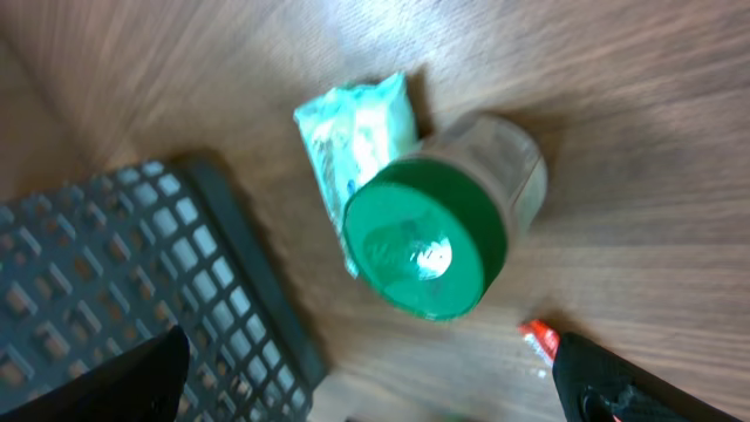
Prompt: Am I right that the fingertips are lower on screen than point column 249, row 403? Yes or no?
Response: no

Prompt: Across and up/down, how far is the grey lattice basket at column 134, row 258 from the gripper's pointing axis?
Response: 199 mm to the left, 96 mm down

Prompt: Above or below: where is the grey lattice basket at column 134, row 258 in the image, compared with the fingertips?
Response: above

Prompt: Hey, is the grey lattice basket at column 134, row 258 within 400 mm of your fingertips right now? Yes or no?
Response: yes

